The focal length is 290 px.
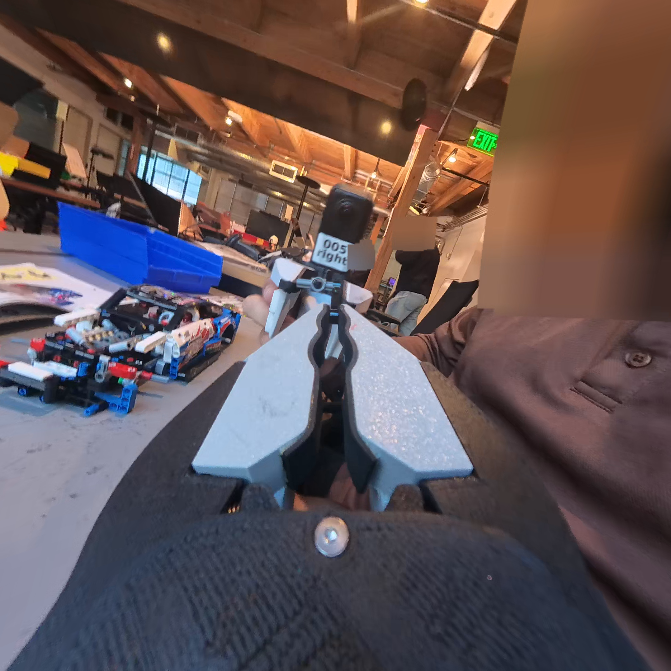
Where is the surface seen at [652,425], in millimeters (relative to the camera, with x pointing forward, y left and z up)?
(159, -174, -50)

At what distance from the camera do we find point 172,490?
6.0 centimetres

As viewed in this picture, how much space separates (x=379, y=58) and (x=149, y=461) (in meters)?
4.877

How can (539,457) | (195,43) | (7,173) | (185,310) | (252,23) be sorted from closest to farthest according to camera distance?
1. (539,457)
2. (185,310)
3. (7,173)
4. (252,23)
5. (195,43)

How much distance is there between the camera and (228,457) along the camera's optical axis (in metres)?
0.066

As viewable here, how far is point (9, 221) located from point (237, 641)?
324.2 centimetres

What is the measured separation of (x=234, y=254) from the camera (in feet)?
3.008

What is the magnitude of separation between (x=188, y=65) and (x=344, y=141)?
232.3 cm

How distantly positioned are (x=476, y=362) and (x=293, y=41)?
487.7 cm

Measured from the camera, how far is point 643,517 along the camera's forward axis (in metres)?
0.139

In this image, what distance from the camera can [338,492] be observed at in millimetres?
328

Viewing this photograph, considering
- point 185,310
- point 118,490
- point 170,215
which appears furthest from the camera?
point 170,215

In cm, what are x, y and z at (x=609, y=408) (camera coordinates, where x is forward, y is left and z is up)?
(17.9, -17.0, -4.6)

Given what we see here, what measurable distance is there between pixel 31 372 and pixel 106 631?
0.803 feet

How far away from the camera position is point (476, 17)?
273.2 cm

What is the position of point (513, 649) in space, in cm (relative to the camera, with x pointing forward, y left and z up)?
(3.9, -2.4, -4.2)

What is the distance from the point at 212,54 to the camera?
12.345 feet

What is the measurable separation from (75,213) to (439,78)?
4.490 m

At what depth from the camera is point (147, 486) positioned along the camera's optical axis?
61 mm

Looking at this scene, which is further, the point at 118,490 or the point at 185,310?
the point at 185,310

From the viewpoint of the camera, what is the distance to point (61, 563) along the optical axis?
131 millimetres

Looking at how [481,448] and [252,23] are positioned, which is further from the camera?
[252,23]

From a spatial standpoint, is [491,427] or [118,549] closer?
[118,549]
